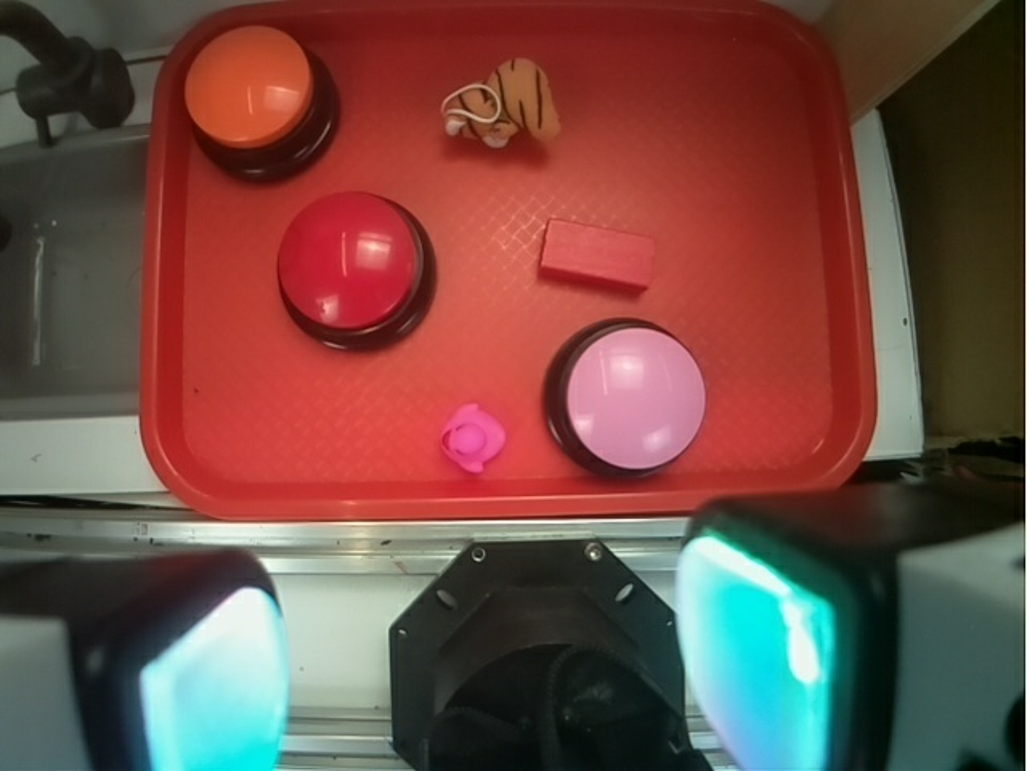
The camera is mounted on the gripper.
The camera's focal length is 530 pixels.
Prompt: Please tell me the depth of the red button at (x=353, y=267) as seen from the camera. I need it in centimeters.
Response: 26.3

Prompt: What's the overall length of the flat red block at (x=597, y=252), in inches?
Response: 2.4

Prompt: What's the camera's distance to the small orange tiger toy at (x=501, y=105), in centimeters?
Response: 26.2

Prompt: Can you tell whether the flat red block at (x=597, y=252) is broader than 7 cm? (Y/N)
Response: N

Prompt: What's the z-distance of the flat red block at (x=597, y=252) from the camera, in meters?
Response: 0.284

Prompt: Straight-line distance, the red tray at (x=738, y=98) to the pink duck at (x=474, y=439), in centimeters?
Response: 25.5

